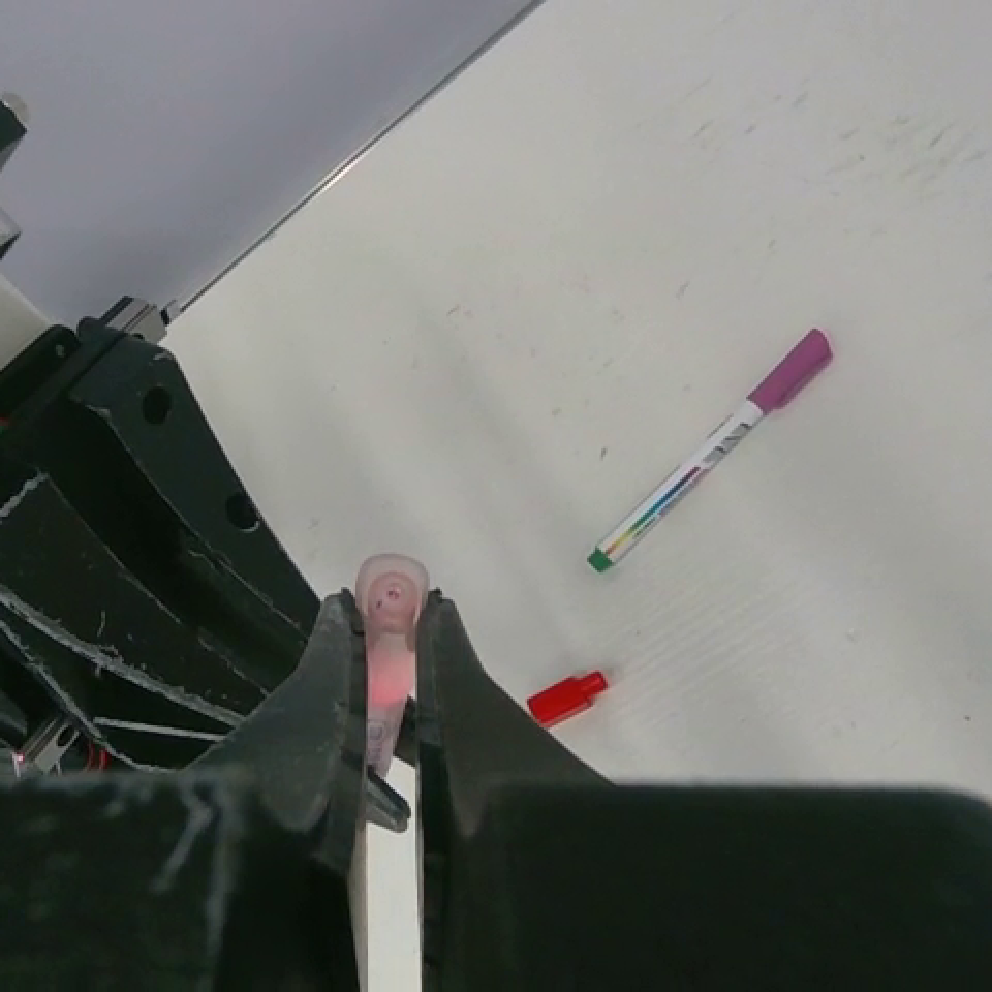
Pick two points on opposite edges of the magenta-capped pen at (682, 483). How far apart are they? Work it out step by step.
True span ≈ 13.8 cm
Opposite edges: (597, 569), (826, 340)
Span in pixels = sqrt((826 - 597)^2 + (569 - 340)^2) = 324 px
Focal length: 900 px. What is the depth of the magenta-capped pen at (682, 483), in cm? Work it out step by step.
Distance = focal length * true span / span in pixels = 900 * 13.8 / 324 = 38.3 cm
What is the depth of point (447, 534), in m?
0.449
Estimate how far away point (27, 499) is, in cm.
16.1
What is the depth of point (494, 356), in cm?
47.3
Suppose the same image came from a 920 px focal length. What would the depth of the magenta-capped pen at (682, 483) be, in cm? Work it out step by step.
Distance = focal length * true span / span in pixels = 920 * 13.8 / 324 = 39.2 cm
